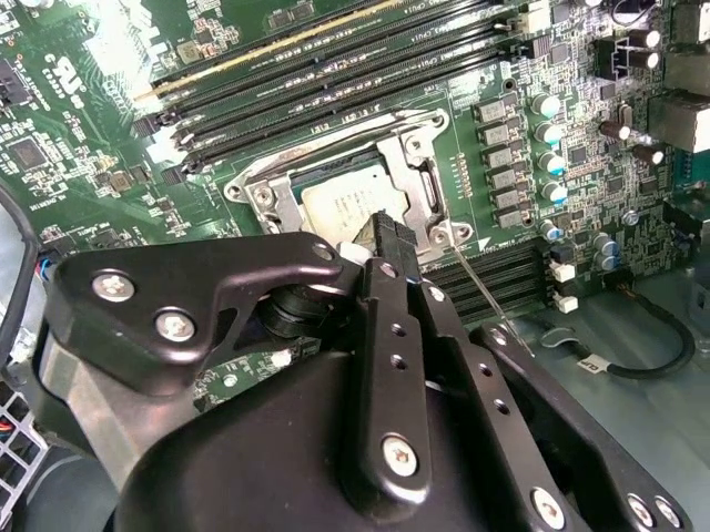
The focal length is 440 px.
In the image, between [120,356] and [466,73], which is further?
[466,73]

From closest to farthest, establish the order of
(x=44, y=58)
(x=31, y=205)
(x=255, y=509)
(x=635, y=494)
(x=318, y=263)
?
1. (x=255, y=509)
2. (x=635, y=494)
3. (x=318, y=263)
4. (x=44, y=58)
5. (x=31, y=205)

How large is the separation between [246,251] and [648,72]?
18.6cm

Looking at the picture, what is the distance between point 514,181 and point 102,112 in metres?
0.176

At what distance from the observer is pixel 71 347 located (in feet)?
0.229

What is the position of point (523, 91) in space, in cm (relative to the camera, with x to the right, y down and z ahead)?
(7.1, -7.2, 18.4)

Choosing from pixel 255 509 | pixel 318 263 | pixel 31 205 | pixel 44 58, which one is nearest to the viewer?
pixel 255 509

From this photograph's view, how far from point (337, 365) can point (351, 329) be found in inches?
0.64

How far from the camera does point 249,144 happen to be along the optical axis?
18.4 cm

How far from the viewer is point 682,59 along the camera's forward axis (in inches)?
6.74

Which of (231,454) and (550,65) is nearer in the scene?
(231,454)

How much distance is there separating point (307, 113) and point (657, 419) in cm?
19.0

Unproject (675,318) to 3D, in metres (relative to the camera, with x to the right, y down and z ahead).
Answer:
(0.149, 0.026, 0.201)

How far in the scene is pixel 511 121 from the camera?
18.7cm

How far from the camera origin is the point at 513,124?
0.619 feet

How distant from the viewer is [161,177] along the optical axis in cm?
19.2

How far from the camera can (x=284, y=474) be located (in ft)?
0.208

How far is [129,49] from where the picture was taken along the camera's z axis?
0.166 meters

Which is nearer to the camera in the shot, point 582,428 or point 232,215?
point 582,428

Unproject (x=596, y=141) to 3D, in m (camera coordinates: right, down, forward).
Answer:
(0.110, -0.055, 0.197)

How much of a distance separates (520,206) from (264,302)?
5.71 inches

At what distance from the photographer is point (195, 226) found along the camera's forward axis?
204 mm

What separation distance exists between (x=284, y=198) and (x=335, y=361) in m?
0.116
